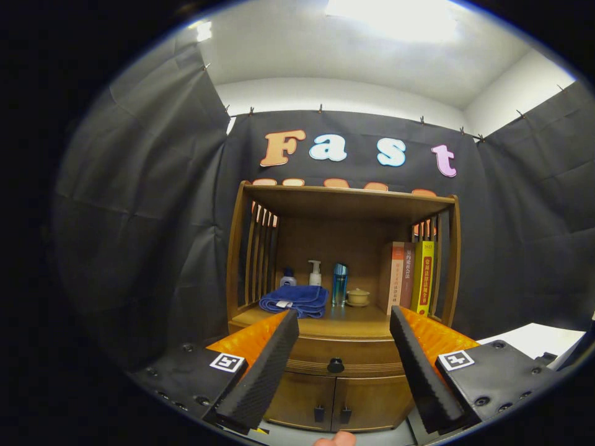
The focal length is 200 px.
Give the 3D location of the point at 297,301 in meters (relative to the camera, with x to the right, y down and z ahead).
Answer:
(-0.008, 0.270, 0.574)

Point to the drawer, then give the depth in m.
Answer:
[336,353], 0.381 m

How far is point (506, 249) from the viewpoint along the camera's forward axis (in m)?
0.865

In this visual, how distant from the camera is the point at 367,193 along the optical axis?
0.488m

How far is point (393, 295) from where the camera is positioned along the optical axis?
567mm

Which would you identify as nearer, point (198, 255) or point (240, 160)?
point (198, 255)

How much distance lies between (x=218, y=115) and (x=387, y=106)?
2014 millimetres

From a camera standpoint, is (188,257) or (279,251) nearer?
(279,251)

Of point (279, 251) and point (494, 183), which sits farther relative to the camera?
point (494, 183)

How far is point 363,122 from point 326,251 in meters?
1.289

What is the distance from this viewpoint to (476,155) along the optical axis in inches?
47.39

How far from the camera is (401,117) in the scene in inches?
59.42

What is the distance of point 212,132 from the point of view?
1.268 meters

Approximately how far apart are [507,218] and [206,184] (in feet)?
7.238

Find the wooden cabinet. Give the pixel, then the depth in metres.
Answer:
[336, 329], 0.460 metres

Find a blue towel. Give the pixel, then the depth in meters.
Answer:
(295, 299), 0.585 meters

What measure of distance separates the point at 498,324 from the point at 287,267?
1.649 metres

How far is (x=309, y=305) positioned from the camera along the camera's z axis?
1.825 ft

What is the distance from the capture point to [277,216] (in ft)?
2.852

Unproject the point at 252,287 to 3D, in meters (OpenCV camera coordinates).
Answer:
(-0.157, 0.237, 0.630)
